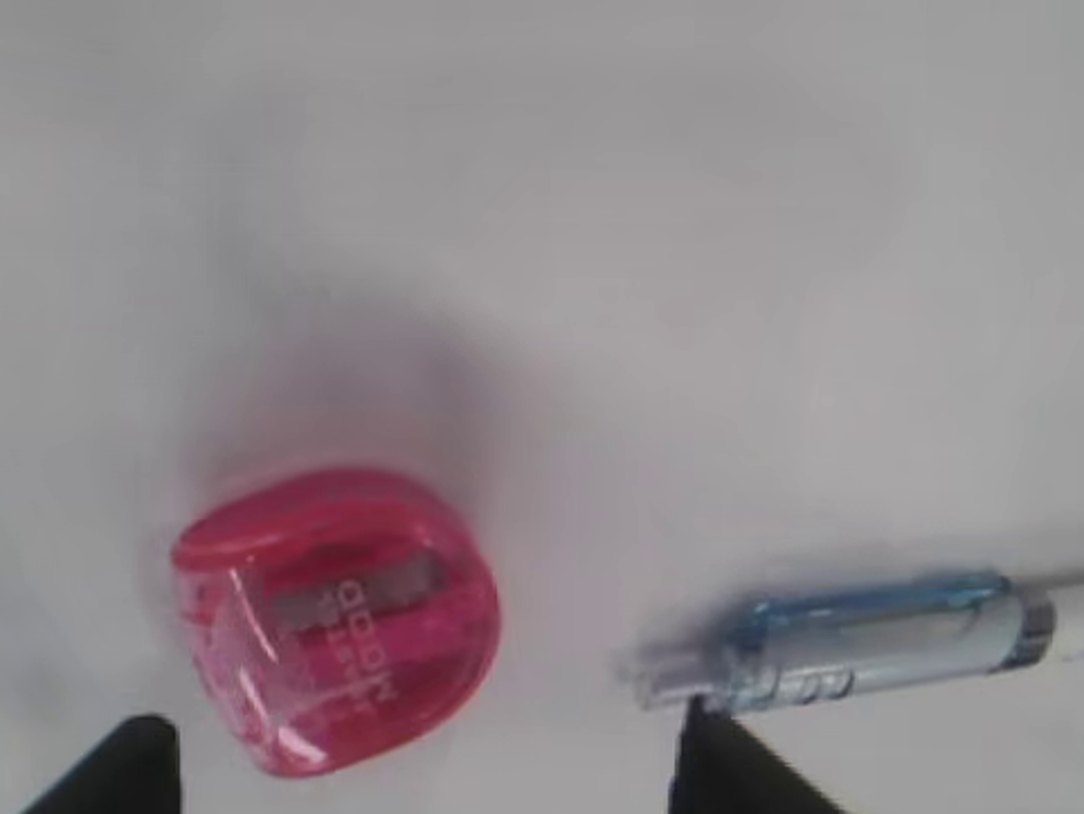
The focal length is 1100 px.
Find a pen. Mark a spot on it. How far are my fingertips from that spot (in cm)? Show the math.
Where the fingertips would meet: at (429, 793), depth ≈ 12.0 cm
Pen: at (878, 641), depth ≈ 16.3 cm
Ahead = object depth - fingertip depth = 16.3 - 12.0 = 4.3 cm
Right of the fingertips ≈ 6.6 cm
Down from the fingertips ≈ -1.1 cm
Straight-line distance = sqrt(ahead^2 + right^2 + down^2) = sqrt(4.3^2 + 6.6^2 + (-1.1)^2) = 8.0 cm
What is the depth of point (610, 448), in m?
0.155
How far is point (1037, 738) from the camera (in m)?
0.182
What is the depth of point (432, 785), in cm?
16.8
